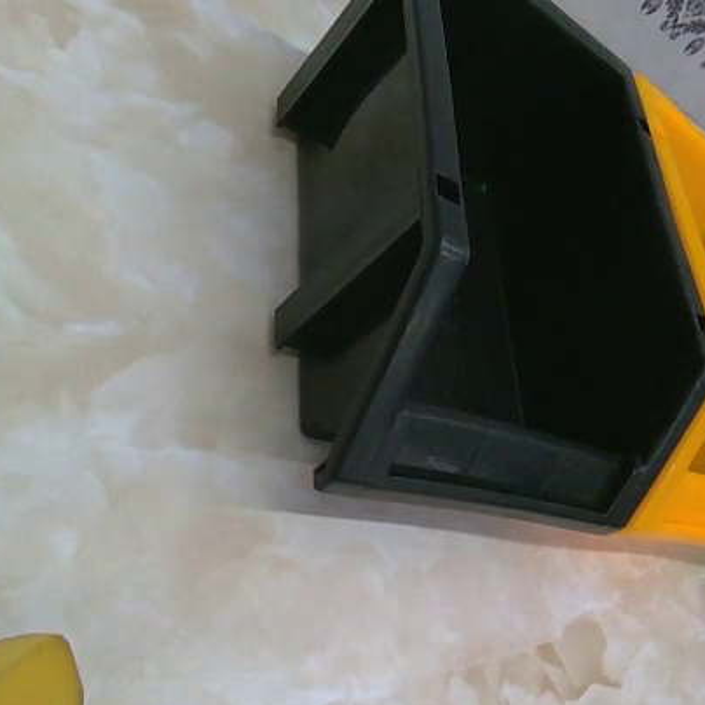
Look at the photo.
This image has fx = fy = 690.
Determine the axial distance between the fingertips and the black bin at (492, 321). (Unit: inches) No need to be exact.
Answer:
8in
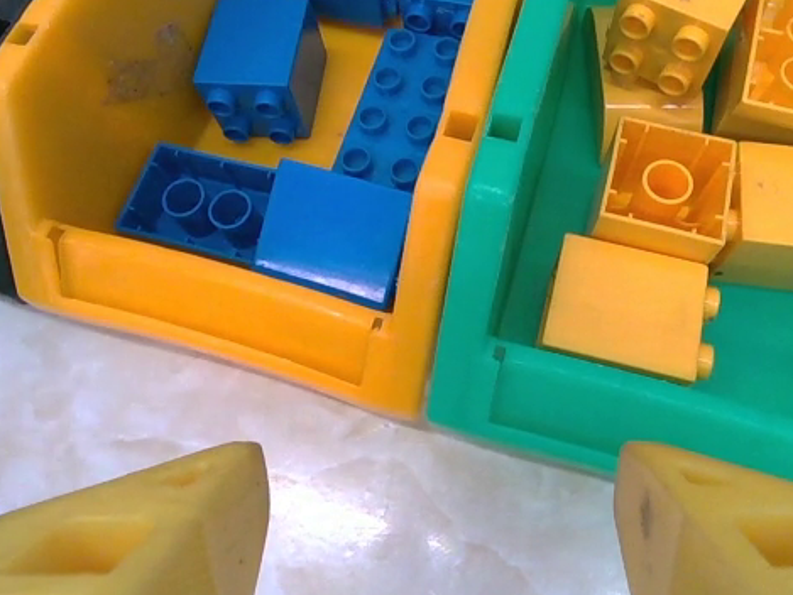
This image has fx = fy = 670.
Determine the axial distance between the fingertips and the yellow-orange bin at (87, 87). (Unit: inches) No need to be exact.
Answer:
4in
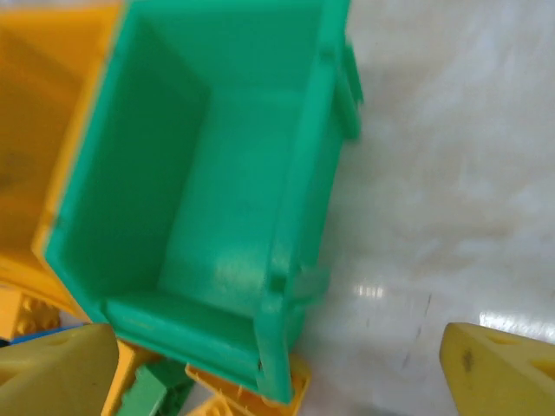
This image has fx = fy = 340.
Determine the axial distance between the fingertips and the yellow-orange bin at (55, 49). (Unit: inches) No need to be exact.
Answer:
7in
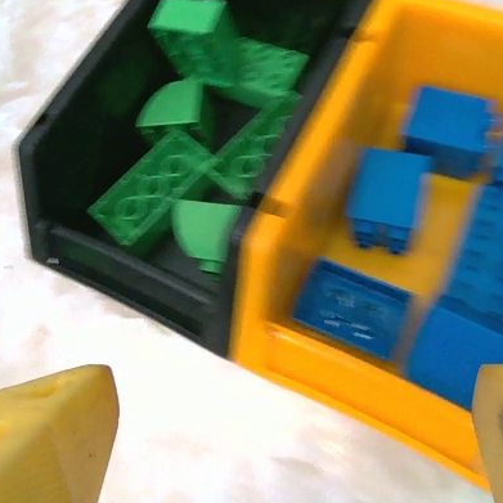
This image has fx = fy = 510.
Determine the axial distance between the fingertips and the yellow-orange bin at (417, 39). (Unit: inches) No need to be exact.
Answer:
7in
